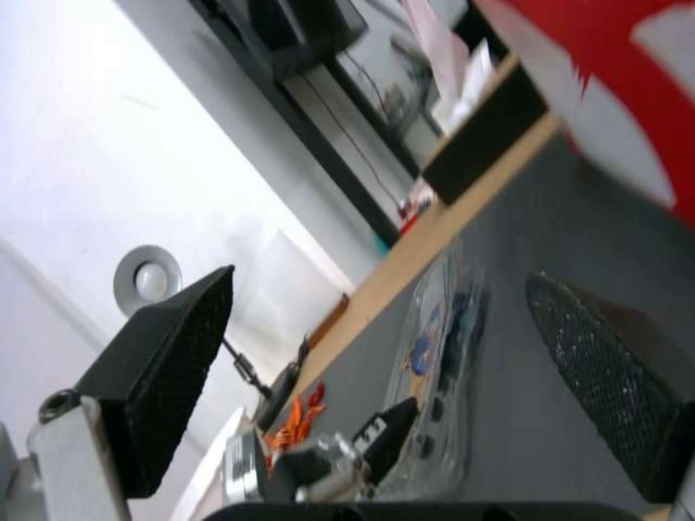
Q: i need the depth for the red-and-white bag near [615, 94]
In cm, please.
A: 17.2 cm
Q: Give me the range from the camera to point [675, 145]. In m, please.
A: 0.159 m
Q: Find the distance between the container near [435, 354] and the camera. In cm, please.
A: 35.9 cm
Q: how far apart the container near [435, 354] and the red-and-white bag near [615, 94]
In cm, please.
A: 23.4 cm
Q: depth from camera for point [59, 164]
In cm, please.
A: 98.5 cm
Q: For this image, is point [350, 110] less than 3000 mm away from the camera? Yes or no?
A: yes
